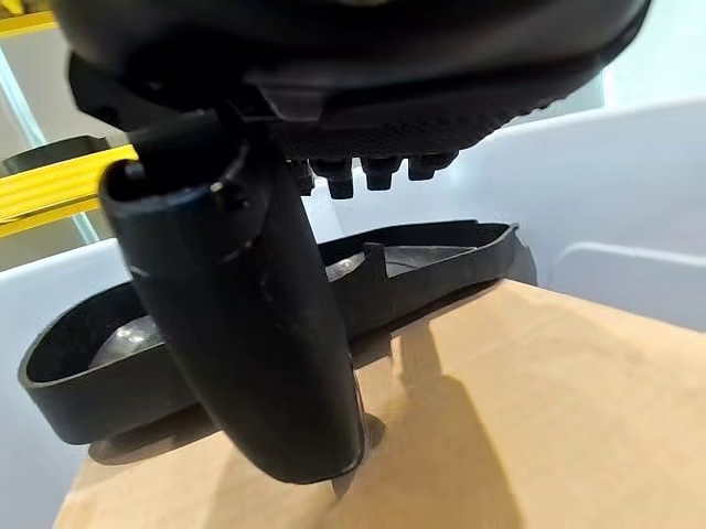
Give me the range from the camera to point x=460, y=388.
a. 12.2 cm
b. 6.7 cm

a. 12.2 cm

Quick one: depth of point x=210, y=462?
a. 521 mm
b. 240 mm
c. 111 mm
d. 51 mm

c. 111 mm

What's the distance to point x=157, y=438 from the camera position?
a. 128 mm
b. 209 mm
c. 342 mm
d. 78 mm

a. 128 mm

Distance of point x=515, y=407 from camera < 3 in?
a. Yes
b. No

b. No

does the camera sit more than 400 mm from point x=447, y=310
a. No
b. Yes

a. No

